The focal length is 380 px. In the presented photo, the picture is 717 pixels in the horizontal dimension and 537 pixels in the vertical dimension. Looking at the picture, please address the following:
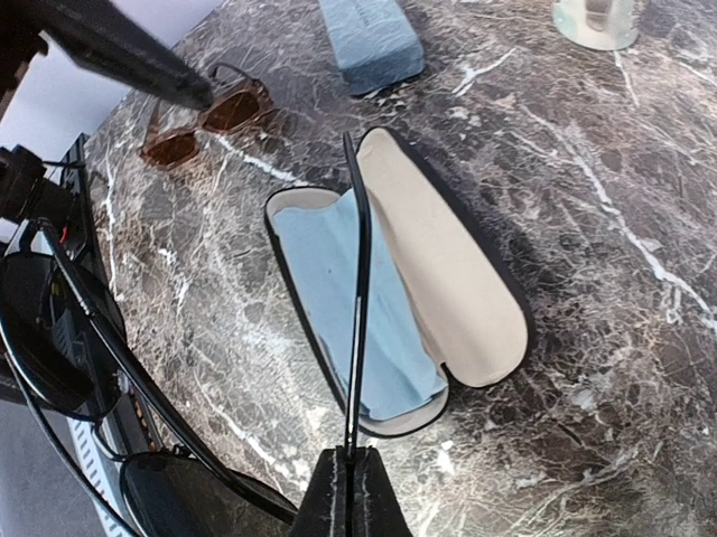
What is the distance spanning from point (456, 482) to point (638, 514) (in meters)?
0.103

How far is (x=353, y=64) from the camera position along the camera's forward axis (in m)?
0.261

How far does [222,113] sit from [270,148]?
6.1 centimetres

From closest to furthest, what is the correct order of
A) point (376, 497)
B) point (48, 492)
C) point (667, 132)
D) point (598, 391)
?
1. point (376, 497)
2. point (598, 391)
3. point (667, 132)
4. point (48, 492)

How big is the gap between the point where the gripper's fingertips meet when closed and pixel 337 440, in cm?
12.3

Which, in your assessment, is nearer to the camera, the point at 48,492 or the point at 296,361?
the point at 296,361

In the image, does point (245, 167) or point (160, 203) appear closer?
point (245, 167)

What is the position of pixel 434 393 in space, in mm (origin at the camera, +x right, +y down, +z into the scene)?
(42, 60, 178)

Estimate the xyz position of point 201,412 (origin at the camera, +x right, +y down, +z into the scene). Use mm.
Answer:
(-105, 103, 250)

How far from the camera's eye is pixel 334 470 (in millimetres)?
79

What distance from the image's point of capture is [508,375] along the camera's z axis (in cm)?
15.7

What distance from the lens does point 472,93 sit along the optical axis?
25.2 cm

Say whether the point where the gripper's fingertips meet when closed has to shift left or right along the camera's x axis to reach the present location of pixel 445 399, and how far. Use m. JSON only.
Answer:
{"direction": "right", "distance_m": 0.048}

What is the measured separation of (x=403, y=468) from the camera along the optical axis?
0.188m

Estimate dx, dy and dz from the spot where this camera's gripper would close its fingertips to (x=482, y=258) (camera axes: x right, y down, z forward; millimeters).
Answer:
(58, -56, 66)

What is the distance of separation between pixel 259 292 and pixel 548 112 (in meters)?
0.237

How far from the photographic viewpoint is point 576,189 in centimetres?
20.0

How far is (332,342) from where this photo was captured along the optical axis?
0.185 meters

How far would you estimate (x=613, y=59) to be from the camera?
0.703 feet

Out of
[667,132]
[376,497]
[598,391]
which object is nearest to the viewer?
[376,497]

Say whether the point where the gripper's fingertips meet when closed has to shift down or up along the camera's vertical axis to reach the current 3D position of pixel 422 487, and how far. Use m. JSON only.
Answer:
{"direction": "down", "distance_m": 0.065}

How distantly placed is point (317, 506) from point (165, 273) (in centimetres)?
29.3

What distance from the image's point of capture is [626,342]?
16.3 centimetres

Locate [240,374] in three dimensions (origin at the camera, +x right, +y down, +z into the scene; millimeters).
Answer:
(-73, 71, 248)

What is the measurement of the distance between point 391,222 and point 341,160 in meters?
0.078

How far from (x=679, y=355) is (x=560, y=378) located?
0.234ft
